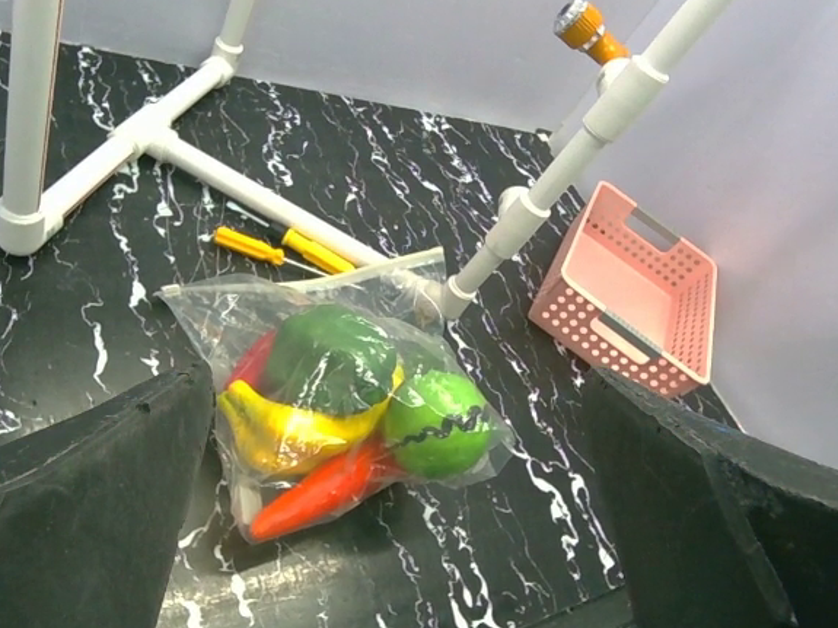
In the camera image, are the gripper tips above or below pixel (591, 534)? The gripper tips appear above pixel (591, 534) in the camera image.
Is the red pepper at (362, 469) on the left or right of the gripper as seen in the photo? Looks like left.
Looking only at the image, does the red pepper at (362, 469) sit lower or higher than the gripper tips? The red pepper at (362, 469) is lower in the image.
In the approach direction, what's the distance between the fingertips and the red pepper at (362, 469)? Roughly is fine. Something like 5in.
